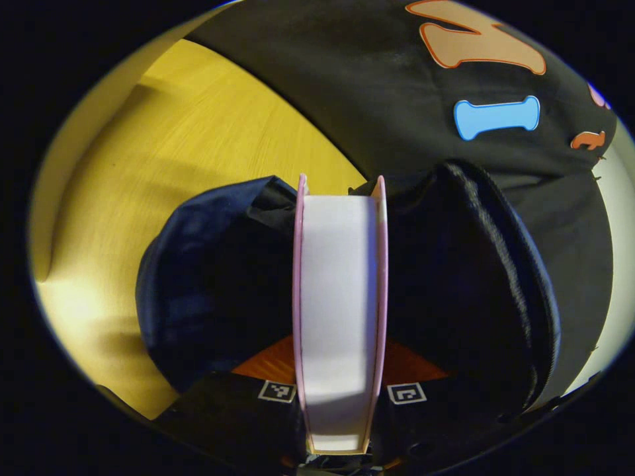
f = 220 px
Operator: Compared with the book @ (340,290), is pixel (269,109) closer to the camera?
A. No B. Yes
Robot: A
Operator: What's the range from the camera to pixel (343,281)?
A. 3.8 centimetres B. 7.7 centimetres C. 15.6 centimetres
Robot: B
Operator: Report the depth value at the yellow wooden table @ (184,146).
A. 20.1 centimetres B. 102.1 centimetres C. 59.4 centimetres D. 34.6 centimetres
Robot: A
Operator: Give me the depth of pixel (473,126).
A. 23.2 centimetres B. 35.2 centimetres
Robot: B
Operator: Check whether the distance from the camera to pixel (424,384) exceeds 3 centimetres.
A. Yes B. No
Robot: A
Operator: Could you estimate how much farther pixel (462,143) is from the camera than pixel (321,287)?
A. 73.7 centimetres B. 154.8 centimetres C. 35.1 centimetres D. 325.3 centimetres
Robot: C
